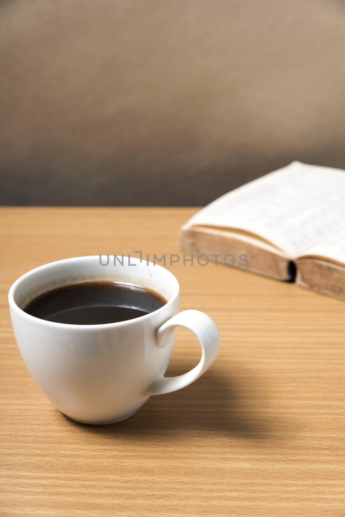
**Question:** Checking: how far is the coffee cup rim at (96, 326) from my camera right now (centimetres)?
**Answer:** Approx. 39.4 cm.

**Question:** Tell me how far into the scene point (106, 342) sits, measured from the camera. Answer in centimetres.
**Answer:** Approx. 39.7 cm.

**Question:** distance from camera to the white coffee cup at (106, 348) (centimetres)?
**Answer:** Approx. 39.9 cm.

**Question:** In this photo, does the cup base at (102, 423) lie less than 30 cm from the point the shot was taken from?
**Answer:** No.

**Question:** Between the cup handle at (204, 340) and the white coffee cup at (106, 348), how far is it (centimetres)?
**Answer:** Approx. 4.9 cm.

